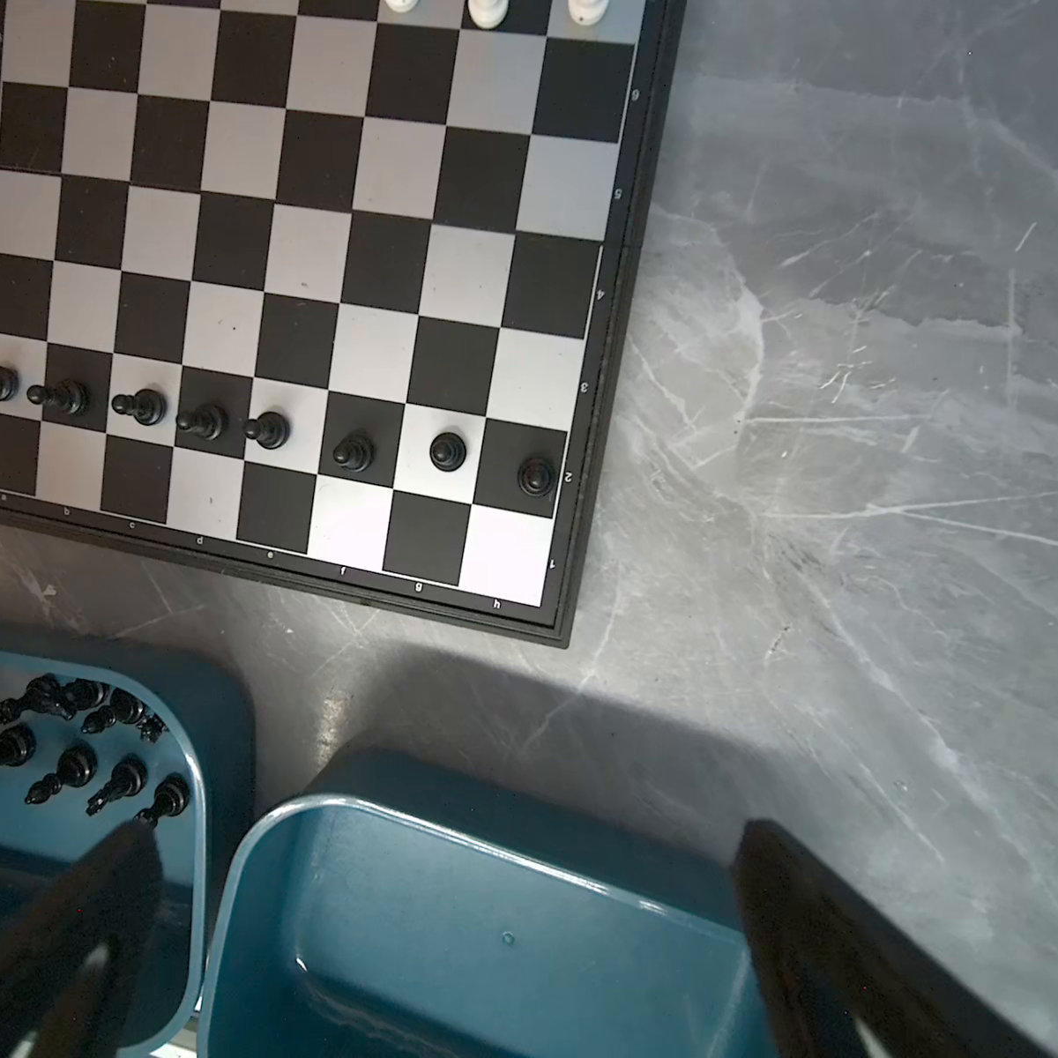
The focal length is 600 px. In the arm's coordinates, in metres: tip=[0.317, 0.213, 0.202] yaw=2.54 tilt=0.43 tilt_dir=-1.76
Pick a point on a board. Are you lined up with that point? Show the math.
Board: pixel (309, 211)
Where the gripper would land: (509, 605)
Error right in the image: about -0.089 m
Error up in the image: about 0.161 m
Image right, in the arm's axes = (cos(yaw), sin(yaw)) = (cos(2.54), sin(2.54)) = (-0.824, 0.566)
Image up, in the arm's axes = (-sin(yaw), cos(yaw)) = (-0.566, -0.824)
Move = error right * image right + error up * image up = -0.089 * (-0.824, 0.566) + 0.161 * (-0.566, -0.824) = (-0.018, -0.183) m
Target = tip + move = (0.317, 0.213) + (-0.018, -0.183) = (0.299, 0.030) m
Length of the move = sqrt((-0.018)^2 + (-0.183)^2) = 0.184 m
Lined up (within 0.02 m)? 0.184 >= 0.02, so no
